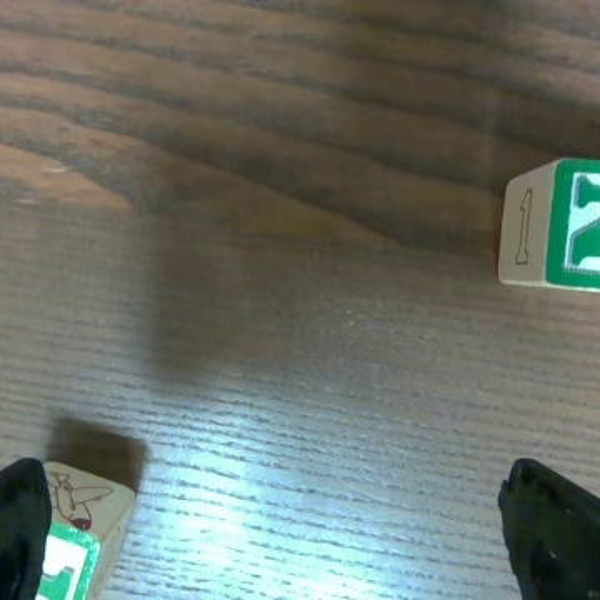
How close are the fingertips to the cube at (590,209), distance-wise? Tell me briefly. 0.096 meters in a straight line.
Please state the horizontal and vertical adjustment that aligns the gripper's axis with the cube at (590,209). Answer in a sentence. Go 0.074 meters right and 0.037 meters up.
